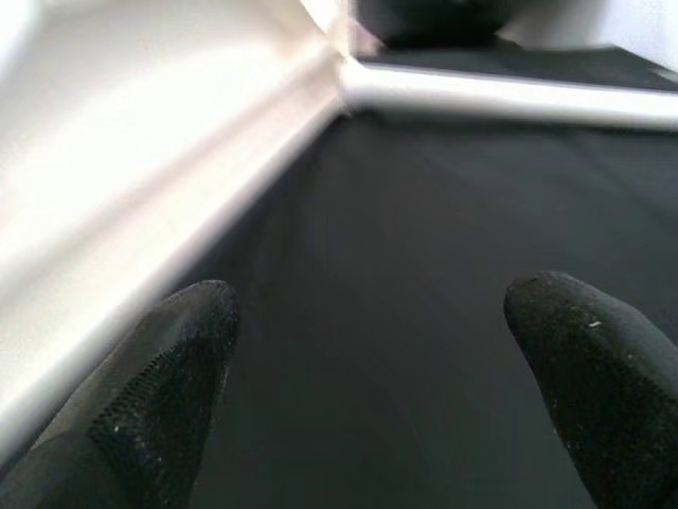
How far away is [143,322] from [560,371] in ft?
0.248

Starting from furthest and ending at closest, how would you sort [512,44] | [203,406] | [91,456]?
[512,44] → [203,406] → [91,456]

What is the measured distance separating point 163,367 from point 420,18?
0.929 meters

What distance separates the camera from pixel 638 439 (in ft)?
0.204

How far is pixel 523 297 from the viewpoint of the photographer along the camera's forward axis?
0.306 feet

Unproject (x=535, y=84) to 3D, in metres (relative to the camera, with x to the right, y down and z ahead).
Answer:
(0.192, -0.171, 0.433)

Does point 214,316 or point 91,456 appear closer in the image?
point 91,456

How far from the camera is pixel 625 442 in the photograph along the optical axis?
6.4 cm

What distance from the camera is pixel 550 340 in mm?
82

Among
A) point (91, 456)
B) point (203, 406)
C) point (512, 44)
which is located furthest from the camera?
point (512, 44)

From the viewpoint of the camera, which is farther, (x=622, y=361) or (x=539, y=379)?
(x=539, y=379)

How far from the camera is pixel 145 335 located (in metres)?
0.072

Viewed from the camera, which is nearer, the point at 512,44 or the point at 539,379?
the point at 539,379

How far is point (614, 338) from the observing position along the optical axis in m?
0.068

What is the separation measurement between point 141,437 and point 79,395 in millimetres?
12

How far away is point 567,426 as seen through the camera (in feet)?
0.263

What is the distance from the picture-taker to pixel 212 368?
83mm

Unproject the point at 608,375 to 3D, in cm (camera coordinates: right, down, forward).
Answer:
(4.0, 1.8, 6.7)

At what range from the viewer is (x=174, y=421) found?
68 mm

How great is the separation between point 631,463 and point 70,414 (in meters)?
0.081

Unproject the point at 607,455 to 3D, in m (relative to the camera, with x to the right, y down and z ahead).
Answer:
(0.041, 0.031, 0.068)

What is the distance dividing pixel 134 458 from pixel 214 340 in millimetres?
28
